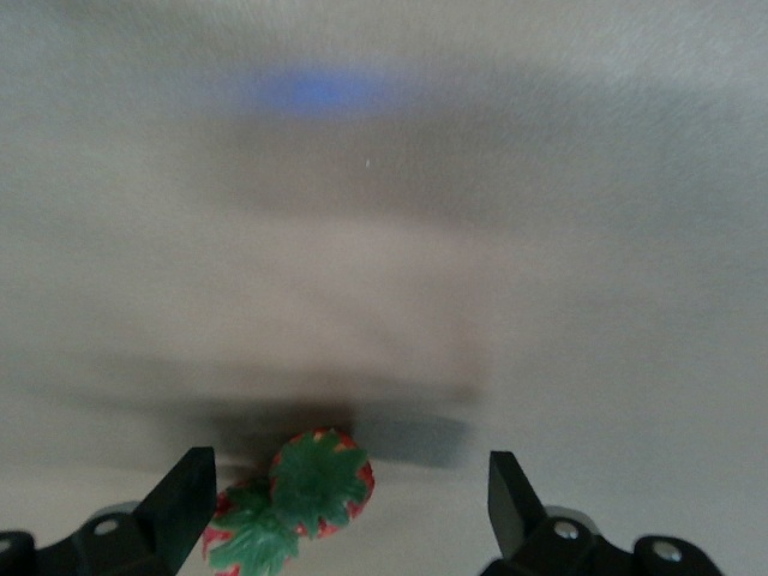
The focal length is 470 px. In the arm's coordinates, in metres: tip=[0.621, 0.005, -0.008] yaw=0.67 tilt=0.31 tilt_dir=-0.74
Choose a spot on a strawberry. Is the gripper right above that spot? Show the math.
Strawberry: pixel (321, 474)
Where the gripper would land: (356, 458)
Offset right in the image ≈ -0.009 m
Offset up in the image ≈ 0.019 m (measured in the arm's xy plane; from this camera angle, the point appears below the landing spot)
Image right, in the arm's axes = (cos(yaw), sin(yaw)) = (cos(0.67), sin(0.67)) = (0.784, 0.621)
Image up, in the arm's axes = (-sin(yaw), cos(yaw)) = (-0.621, 0.784)
Move = offset right · image right + offset up · image up = -0.009 · (0.784, 0.621) + 0.019 · (-0.621, 0.784) = (-0.019, 0.009) m
New position = tip + move = (0.621, 0.005) + (-0.019, 0.009) = (0.602, 0.014) m
Distance to move = √((-0.019)² + 0.009²) = 0.021 m
Lined up (within 0.02 m)? 0.021 ≥ 0.02, so no
